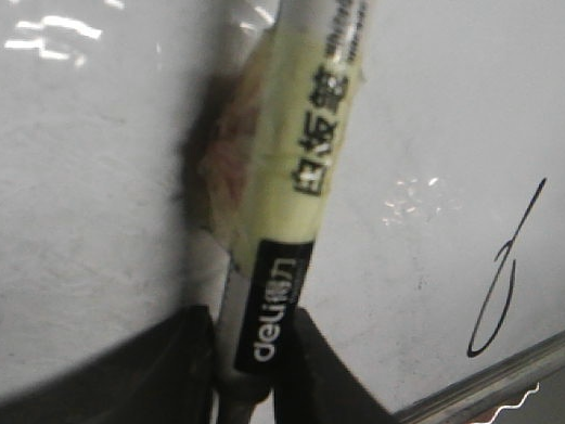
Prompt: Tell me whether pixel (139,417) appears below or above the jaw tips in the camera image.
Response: below

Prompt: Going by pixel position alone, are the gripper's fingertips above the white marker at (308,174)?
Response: no

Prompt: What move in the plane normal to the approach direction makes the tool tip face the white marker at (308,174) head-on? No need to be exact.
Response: 1cm to the right, 5cm up

